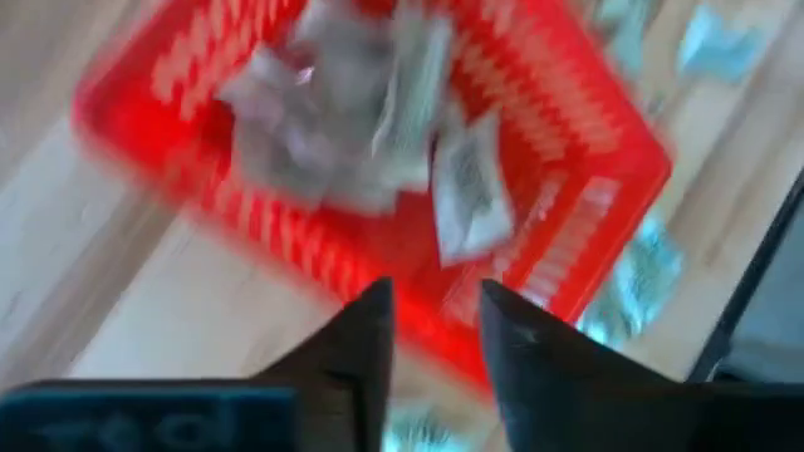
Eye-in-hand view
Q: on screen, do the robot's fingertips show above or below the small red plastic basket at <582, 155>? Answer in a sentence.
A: The robot's fingertips appear below the small red plastic basket at <582, 155> in the picture.
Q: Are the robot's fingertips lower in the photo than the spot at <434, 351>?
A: No.
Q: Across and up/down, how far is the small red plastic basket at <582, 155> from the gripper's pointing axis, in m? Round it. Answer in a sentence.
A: Aligning the claw with the small red plastic basket at <582, 155> in the gripper frame takes 0.06 meters right and 0.03 meters up.
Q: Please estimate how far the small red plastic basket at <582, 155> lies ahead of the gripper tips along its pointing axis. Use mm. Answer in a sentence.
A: The forward offset of the small red plastic basket at <582, 155> from the gripper's fingertips along the approach axis is 76 millimeters.
